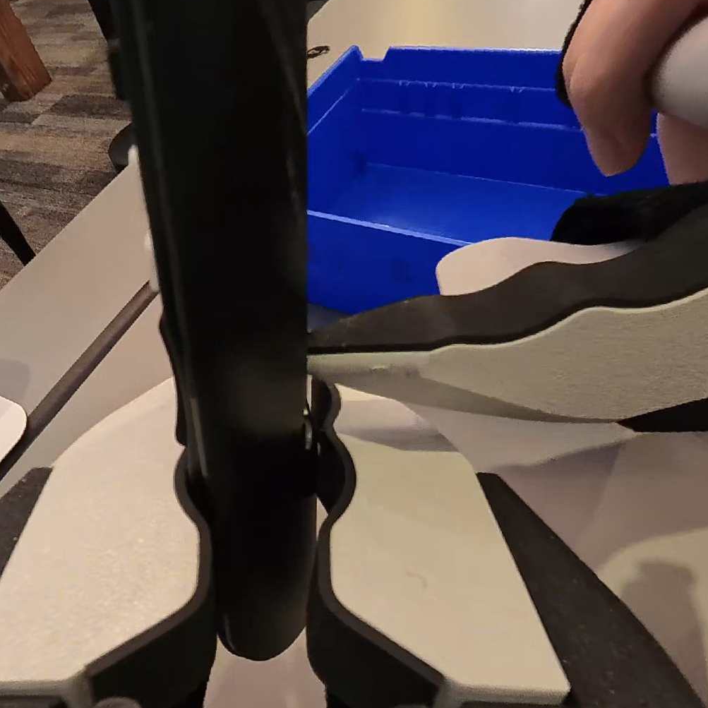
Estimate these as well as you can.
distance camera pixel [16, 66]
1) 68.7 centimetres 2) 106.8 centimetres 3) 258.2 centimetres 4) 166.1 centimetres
3)

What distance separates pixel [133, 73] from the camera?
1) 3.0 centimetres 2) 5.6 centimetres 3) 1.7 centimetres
2)

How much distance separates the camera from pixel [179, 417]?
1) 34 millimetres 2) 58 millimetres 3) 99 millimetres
3)

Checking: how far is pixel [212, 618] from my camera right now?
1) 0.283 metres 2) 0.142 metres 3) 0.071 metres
3)

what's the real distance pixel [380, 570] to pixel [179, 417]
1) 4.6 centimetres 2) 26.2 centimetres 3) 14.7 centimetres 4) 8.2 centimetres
1)

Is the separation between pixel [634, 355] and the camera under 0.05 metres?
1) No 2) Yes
1)

